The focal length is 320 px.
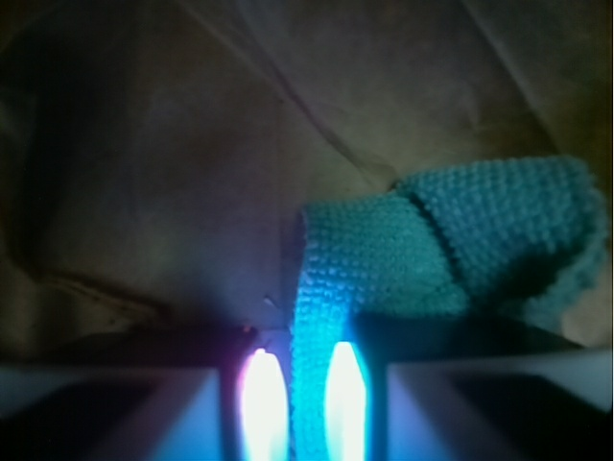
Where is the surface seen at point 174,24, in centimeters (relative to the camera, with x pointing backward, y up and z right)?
(-6.3, 4.4, -2.5)

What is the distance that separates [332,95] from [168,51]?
3.6cm

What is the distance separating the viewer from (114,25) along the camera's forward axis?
0.062 meters

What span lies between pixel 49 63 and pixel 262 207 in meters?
0.056

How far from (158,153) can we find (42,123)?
0.026m

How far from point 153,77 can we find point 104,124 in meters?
0.014

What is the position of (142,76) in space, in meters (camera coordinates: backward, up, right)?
(-0.065, 0.033, -0.031)

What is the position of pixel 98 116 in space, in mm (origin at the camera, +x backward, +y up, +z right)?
(-64, 25, -41)

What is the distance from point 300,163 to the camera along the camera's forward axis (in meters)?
0.070

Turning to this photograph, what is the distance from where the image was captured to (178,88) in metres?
0.066

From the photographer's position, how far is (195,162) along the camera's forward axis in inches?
2.63

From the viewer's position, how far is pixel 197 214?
0.220 ft

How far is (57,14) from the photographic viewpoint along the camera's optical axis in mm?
61

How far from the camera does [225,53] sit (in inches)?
2.60

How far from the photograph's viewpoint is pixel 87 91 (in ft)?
0.210

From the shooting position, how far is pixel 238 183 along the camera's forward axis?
6.8 cm
